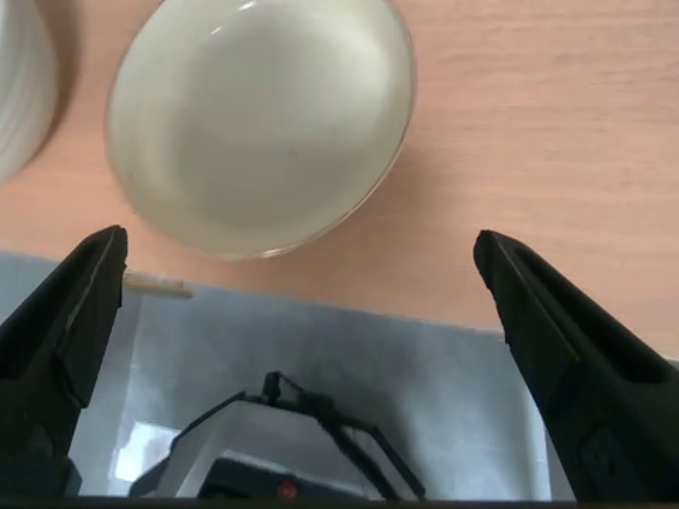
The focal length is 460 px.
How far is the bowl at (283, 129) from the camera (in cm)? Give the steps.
Real size ≈ 14.3 cm
Endpoints: (106, 129), (406, 129)
Size in the image = 406 - 106 = 300 px
Distance = focal length · real size / size in the image = 460 · 14.3 / 300 = 21.9 cm
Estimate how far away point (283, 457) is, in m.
0.818
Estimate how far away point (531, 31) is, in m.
0.215
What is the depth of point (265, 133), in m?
0.240
